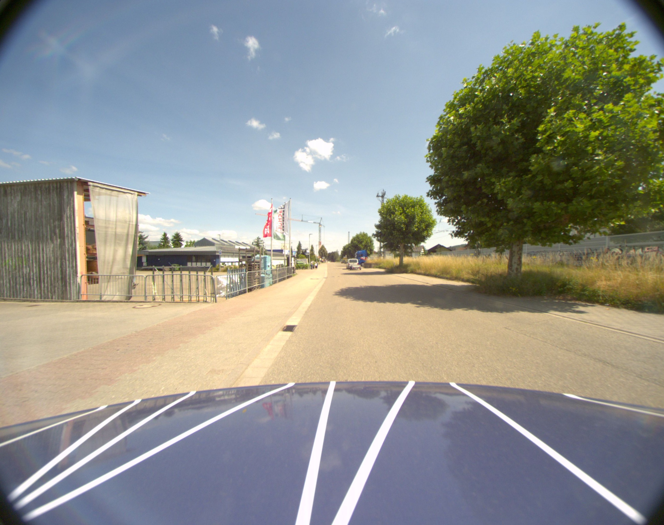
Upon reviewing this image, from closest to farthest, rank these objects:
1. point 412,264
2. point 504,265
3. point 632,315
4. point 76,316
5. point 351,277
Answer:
point 632,315, point 76,316, point 504,265, point 351,277, point 412,264

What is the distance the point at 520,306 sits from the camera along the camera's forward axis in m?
8.22

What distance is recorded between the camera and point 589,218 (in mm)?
6345

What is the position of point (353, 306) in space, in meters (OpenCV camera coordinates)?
(0.76, 1.54, 8.77)

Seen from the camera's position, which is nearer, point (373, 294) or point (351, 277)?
point (373, 294)

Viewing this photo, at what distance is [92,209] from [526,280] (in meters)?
18.0

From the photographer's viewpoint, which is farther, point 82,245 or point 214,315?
point 82,245

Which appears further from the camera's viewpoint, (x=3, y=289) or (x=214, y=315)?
(x=3, y=289)

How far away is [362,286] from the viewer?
1533 cm

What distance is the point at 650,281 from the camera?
695cm

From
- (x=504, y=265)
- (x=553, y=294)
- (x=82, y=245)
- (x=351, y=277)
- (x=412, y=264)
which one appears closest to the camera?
(x=553, y=294)

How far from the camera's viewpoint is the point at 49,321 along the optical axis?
22.5ft

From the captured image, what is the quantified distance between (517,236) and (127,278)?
15532 millimetres

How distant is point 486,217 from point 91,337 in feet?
40.9

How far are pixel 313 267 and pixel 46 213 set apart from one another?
111 feet

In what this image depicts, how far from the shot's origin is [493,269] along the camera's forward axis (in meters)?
13.8

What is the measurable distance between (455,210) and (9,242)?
19220mm

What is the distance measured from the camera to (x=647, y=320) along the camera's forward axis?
5.98 metres

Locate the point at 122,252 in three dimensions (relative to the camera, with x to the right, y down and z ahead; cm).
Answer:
(-946, -58, 1046)

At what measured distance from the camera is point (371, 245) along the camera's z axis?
60.7 metres

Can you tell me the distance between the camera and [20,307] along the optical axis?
923cm

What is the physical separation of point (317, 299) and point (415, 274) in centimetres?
1673

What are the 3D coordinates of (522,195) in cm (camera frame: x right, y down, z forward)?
(598, -218, 738)
